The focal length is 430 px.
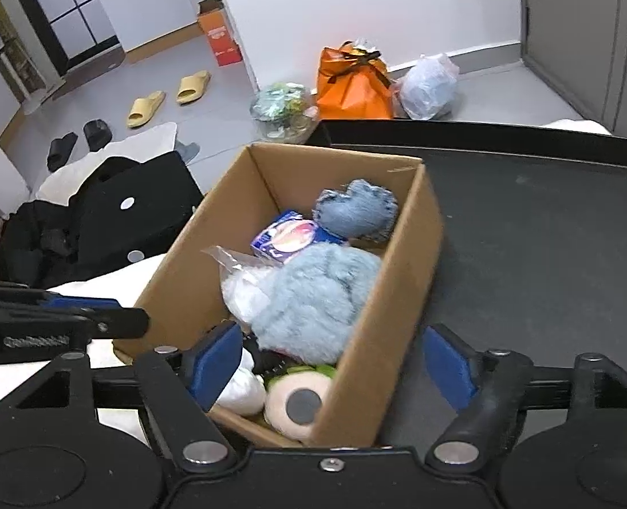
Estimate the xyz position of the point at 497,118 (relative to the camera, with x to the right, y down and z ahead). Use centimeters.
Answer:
(53.1, -39.1, 111.5)

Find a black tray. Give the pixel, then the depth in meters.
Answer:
(578,238), 0.299 meters

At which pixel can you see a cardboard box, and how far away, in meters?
[400,273], 0.250 meters

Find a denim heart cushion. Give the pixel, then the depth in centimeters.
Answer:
(358, 209), 31.1 centimeters

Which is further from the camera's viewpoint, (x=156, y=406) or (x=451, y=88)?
(x=451, y=88)

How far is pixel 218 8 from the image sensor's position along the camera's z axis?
1.547 metres

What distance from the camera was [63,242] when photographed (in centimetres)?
104.3

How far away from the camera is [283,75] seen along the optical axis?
1.217m

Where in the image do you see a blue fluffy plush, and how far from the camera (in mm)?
(314, 295), 265 mm

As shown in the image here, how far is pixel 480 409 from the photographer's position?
70 mm

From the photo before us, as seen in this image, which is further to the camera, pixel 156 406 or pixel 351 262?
pixel 351 262

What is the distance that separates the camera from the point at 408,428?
268 mm

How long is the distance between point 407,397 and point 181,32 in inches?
93.21

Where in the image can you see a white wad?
(240, 390)

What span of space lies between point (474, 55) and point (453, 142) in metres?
1.081

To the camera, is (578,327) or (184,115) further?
(184,115)

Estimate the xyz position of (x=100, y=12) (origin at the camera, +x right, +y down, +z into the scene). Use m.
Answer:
(-1.442, -1.574, 2.254)

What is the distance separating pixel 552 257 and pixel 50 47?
320.7cm

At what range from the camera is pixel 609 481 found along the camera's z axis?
0.043 meters

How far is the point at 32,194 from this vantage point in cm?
155.5

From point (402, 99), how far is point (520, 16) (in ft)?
1.879

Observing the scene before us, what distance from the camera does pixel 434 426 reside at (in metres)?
0.263
